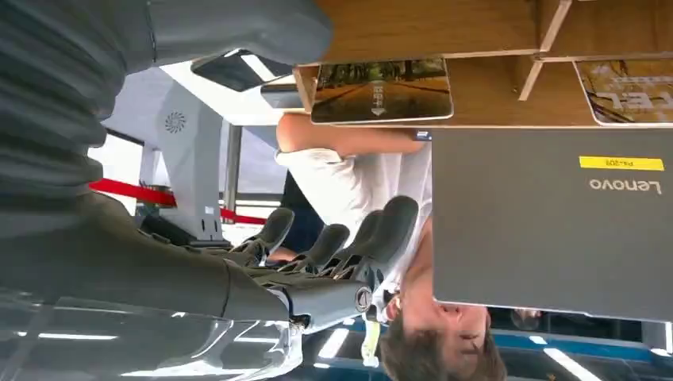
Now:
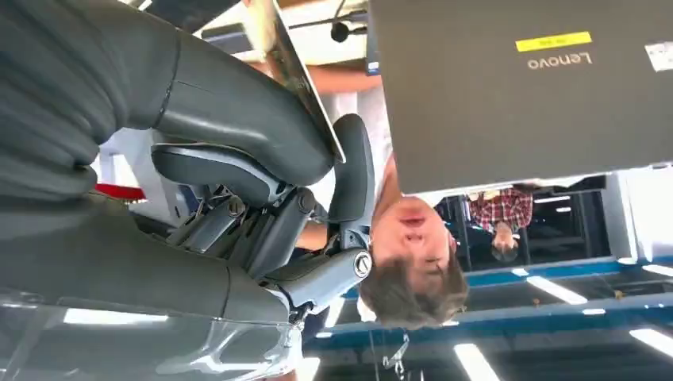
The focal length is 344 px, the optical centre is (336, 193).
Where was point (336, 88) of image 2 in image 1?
[382, 148]
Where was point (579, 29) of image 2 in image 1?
[651, 156]
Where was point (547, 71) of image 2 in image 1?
[610, 192]
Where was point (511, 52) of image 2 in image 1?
[573, 167]
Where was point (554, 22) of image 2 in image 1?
[623, 142]
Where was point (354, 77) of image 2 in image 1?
[401, 140]
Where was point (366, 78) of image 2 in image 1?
[413, 142]
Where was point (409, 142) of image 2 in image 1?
[452, 244]
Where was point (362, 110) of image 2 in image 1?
[403, 172]
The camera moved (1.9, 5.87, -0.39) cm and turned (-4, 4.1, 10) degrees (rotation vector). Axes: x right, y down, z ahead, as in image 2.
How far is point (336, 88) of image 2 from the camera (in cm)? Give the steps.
Same point in image 1: (382, 148)
Lens distortion: small
Corrected for the turn = (382, 148) rotated by (4, -4.1, -10) degrees = (347, 119)
Disparity in y = 119 - 88 = 31 px
Pixels from centre = 119 - 193 = -74 px
Depth = (focal length * move down - pixels from centre * move ahead) / disparity = (344 * 5.87 - (-74) * (-0.39)) / 31 = (2019.28 - 28.86) / 31 = 1990.42 / 31 = 64.2 cm
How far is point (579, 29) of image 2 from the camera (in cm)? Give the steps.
Same point in image 1: (651, 156)
Lens distortion: small
Corrected for the turn = (651, 156) rotated by (4, -4.1, -10) degrees = (600, 85)
Disparity in y = 85 - 29 = 56 px
Pixels from centre = 85 - 193 = -108 px
Depth = (focal length * move down - pixels from centre * move ahead) / disparity = (344 * 5.87 - (-108) * (-0.39)) / 56 = (2019.28 - 42.12) / 56 = 1977.16 / 56 = 35.3 cm
